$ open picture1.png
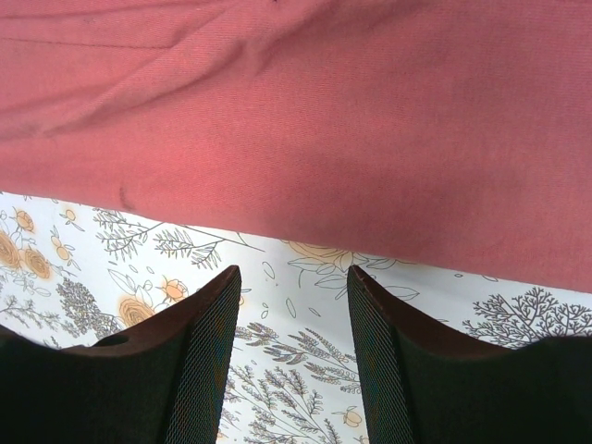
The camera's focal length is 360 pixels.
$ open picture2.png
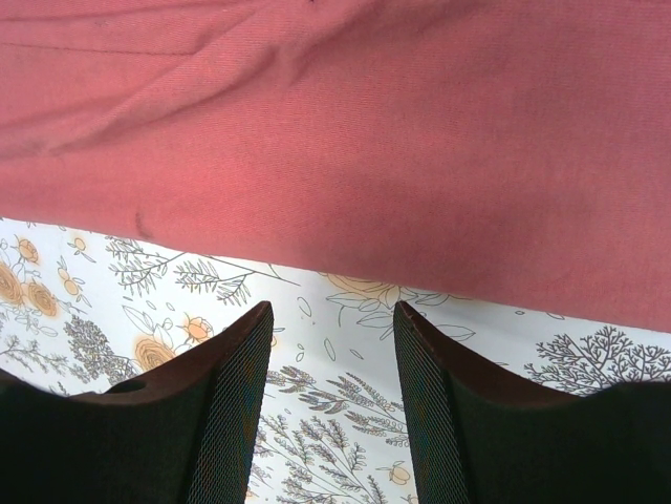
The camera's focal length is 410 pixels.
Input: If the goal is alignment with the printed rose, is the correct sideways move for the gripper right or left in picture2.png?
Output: left
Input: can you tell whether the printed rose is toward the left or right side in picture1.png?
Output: left
